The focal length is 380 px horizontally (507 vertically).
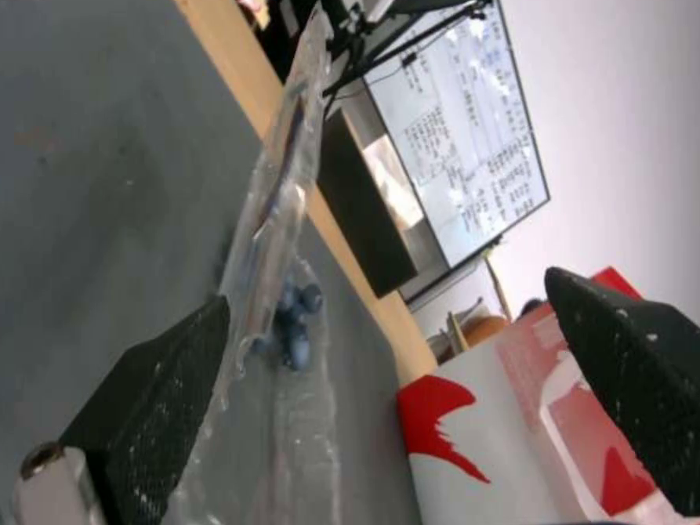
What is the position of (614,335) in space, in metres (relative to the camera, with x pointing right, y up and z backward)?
(0.061, -0.013, -0.087)

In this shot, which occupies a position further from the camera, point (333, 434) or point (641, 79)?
point (641, 79)

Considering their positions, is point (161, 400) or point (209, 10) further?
point (209, 10)

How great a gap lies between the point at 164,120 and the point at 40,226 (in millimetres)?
132

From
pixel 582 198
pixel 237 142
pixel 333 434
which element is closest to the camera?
pixel 333 434

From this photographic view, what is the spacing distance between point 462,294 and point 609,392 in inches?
126.90

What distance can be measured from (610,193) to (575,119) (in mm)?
549

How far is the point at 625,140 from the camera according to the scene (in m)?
2.826

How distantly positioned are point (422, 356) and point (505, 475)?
0.425 meters

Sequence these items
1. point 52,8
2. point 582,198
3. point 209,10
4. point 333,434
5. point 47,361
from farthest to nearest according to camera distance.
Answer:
point 582,198 → point 209,10 → point 333,434 → point 52,8 → point 47,361

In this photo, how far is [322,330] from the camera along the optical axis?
38.4 centimetres

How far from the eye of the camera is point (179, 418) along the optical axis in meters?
0.089

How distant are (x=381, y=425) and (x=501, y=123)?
2.683m

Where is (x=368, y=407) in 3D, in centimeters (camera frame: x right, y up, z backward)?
(2.0, -12.0, -41.8)

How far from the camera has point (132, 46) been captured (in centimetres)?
27.4

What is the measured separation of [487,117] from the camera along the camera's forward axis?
2721 mm

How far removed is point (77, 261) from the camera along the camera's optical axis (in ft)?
0.553

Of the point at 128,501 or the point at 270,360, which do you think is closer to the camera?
the point at 128,501

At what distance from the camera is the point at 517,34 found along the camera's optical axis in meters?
2.657

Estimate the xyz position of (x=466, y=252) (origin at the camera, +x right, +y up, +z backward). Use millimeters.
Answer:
(939, 55, -3075)

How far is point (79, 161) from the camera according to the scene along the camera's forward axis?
0.626ft

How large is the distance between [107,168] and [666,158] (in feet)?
12.185

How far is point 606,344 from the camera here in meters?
0.091
